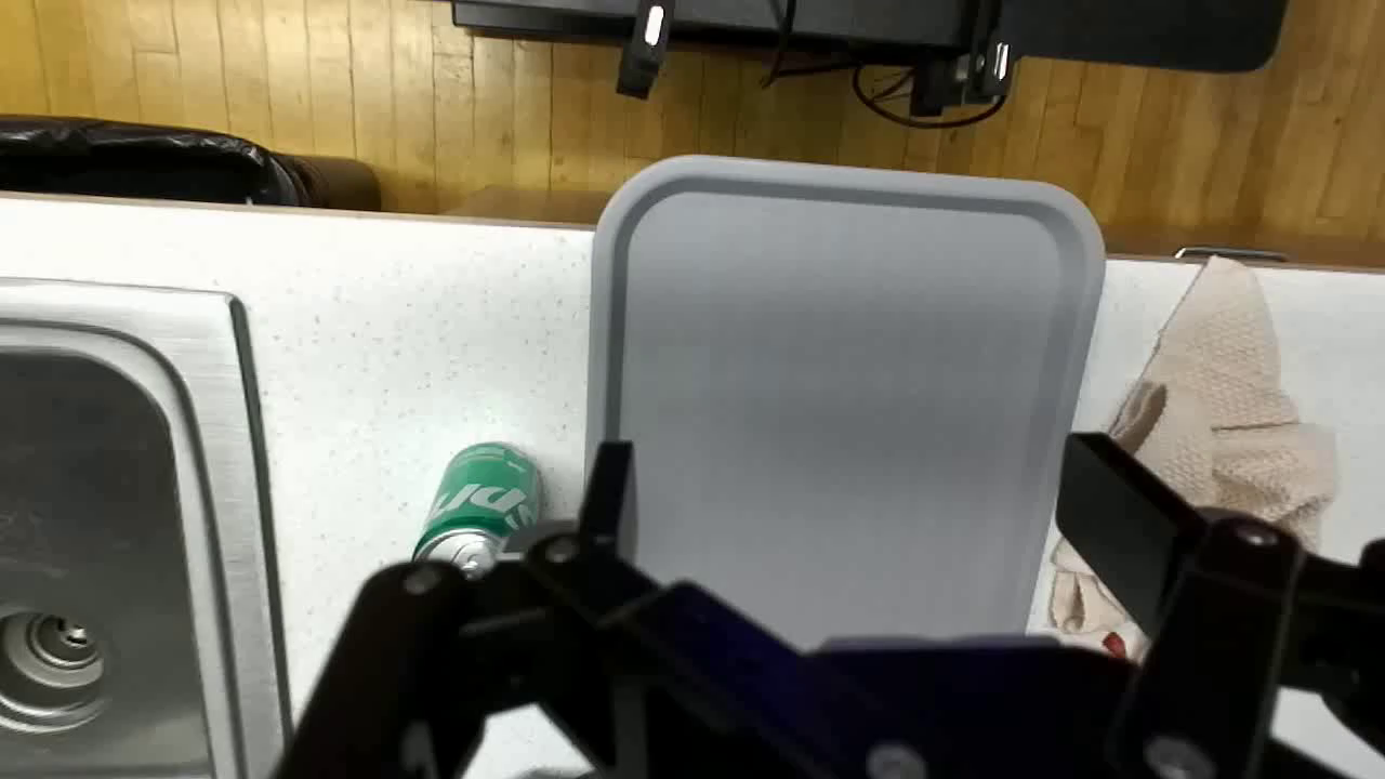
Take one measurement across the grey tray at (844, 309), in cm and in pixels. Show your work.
Physical size ≈ 30.4 cm
Edge pixels: (588, 388), (1069, 426)
Apparent size = √((1069 - 588)² + (426 - 388)²) = 482 px
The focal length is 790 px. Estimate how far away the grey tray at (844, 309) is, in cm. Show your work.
Distance = focal length · physical size / apparent size = 790 · 30.4 / 482 = 49.8 cm
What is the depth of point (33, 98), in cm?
114.1
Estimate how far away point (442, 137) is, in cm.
123.1
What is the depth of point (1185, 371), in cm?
52.1
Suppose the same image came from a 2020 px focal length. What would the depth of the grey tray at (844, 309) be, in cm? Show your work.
Distance = focal length · physical size / apparent size = 2020 · 30.4 / 482 = 127.4 cm
